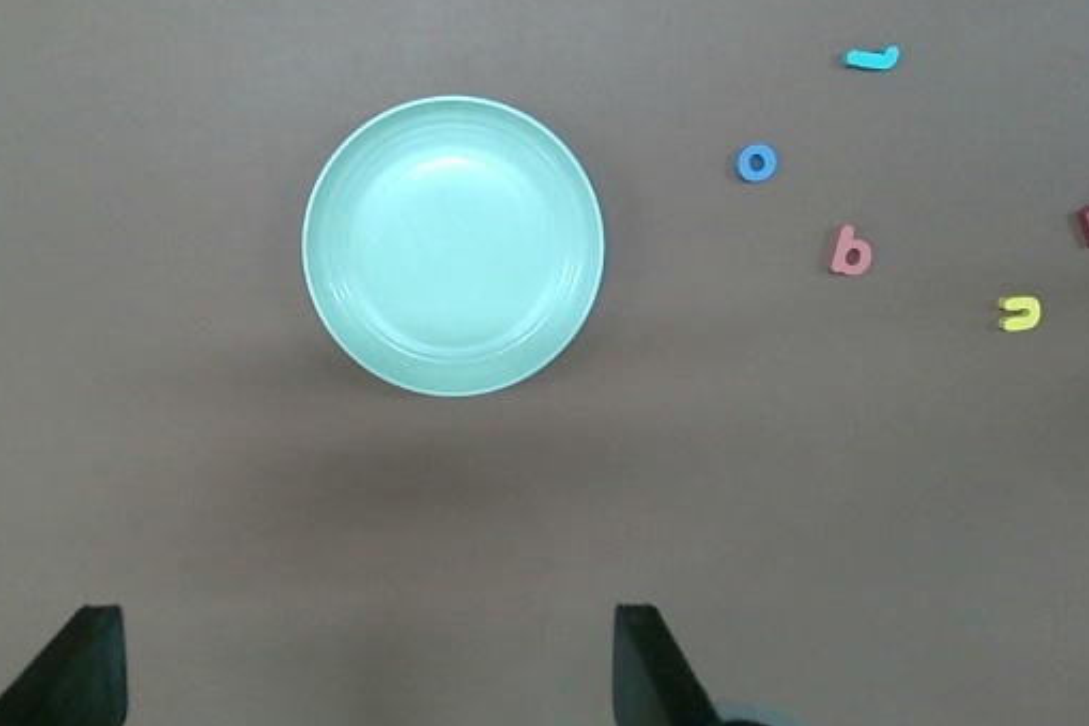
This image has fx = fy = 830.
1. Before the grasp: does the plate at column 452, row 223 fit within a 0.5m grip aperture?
Yes.
